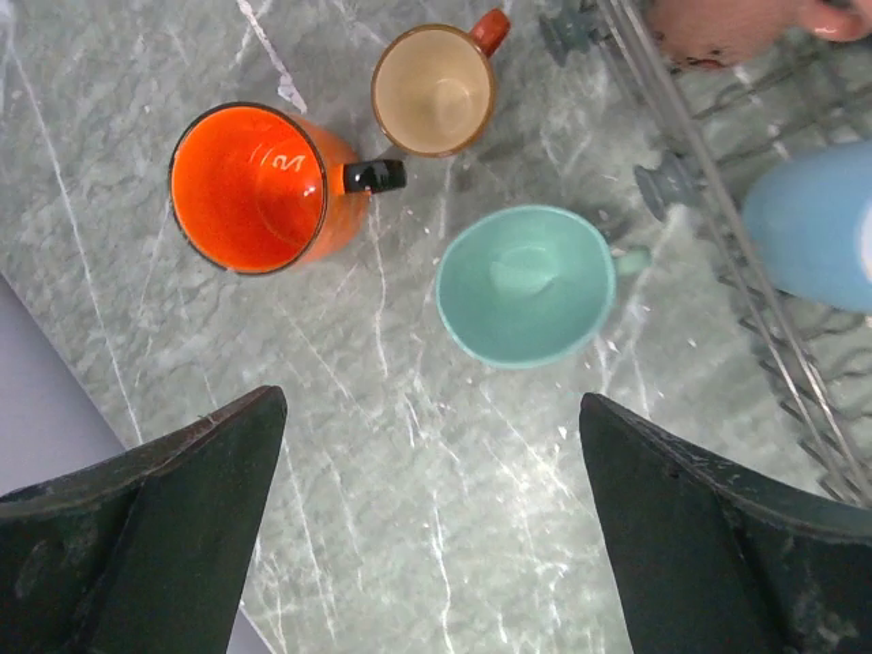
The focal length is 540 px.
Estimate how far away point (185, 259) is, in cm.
38.3
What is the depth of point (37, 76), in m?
0.37
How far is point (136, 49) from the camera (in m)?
0.35
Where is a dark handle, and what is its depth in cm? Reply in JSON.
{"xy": [376, 176], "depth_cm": 27.3}
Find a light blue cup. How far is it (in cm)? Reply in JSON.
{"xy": [525, 279], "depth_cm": 34.3}
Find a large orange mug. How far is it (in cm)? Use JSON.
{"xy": [270, 191], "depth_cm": 35.3}
